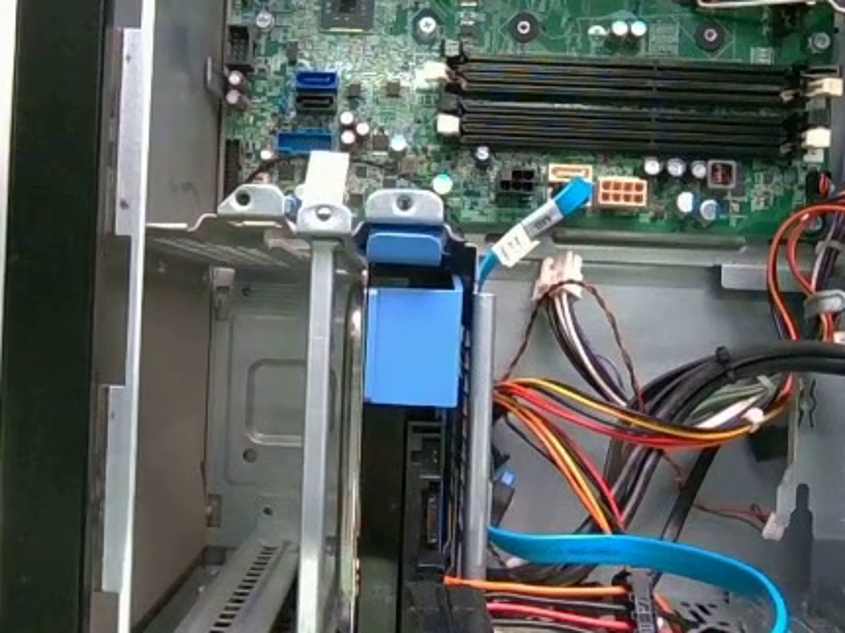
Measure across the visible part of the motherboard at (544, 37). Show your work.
True size ≈ 24.1 cm
Edges: (228, 37), (834, 37)
Size in pixels = 834 - 228 = 606 px
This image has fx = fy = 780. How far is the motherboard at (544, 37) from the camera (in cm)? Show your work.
Distance = focal length · true size / size in pixels = 780 · 24.1 / 606 = 31.0 cm
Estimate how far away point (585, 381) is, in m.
0.30
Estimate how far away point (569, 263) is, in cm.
31.0
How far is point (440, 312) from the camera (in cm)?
17.3
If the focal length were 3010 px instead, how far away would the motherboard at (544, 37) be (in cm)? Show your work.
Distance = focal length · true size / size in pixels = 3010 · 24.1 / 606 = 119.7 cm
